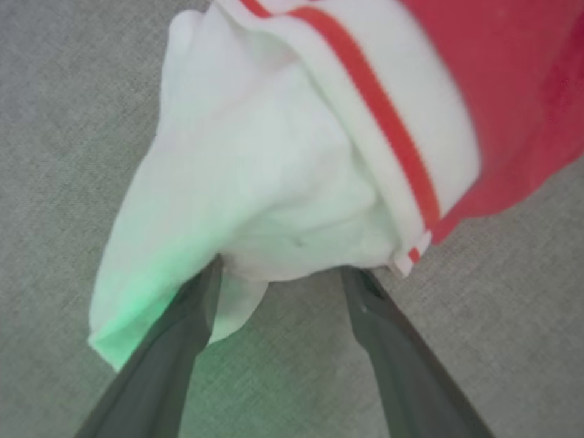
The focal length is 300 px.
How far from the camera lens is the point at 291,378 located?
124mm

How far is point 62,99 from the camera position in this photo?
15.0 centimetres

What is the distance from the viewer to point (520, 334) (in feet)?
0.378

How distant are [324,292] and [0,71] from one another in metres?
0.221

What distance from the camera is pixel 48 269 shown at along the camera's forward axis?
0.475ft

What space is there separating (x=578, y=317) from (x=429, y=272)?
0.199 feet

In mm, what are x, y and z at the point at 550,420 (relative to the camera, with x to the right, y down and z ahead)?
(103, 80, 116)

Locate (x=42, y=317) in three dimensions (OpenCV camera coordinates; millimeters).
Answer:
(-125, 50, 144)

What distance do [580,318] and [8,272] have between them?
0.264 meters

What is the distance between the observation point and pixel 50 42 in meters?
0.155

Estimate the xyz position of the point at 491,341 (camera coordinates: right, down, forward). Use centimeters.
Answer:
(7.7, 4.8, 11.6)

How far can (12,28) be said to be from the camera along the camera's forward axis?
161mm

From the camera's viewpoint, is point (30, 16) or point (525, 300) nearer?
point (525, 300)

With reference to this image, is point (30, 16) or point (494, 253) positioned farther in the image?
point (30, 16)

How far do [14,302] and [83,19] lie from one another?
0.511ft

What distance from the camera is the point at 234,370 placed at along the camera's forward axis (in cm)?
12.7

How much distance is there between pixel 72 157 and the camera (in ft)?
0.479

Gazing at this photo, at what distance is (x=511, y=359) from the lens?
11.6cm

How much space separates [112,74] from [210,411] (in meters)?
0.167

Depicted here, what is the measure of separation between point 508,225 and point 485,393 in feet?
0.218
